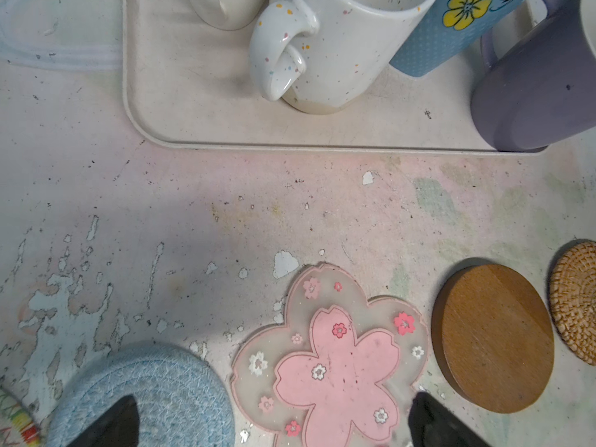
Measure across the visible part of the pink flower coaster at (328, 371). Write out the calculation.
True size ~ 14.3 cm
Opposite edges: (234, 360), (416, 378)
Apparent size = sqrt((416 - 234)**2 + (378 - 360)**2) = 183 px
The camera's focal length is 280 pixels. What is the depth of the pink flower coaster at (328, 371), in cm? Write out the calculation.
Depth = focal length * true size / apparent size = 280 * 14.3 / 183 = 21.9 cm
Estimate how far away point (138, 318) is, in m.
0.186
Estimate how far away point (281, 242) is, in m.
0.213
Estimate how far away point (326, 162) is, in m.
0.230
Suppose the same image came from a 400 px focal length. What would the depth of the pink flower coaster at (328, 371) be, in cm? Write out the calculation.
Depth = focal length * true size / apparent size = 400 * 14.3 / 183 = 31.3 cm
